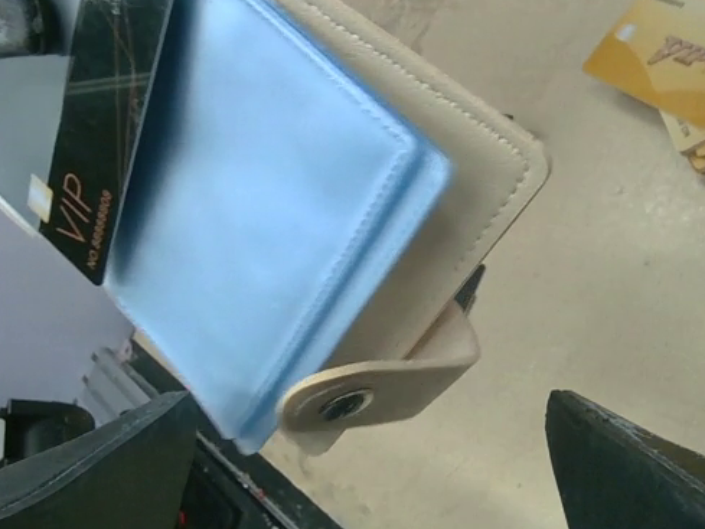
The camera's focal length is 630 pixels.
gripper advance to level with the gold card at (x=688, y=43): 8.1 in.
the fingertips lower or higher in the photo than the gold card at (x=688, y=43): Lower.
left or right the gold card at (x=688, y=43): Right.
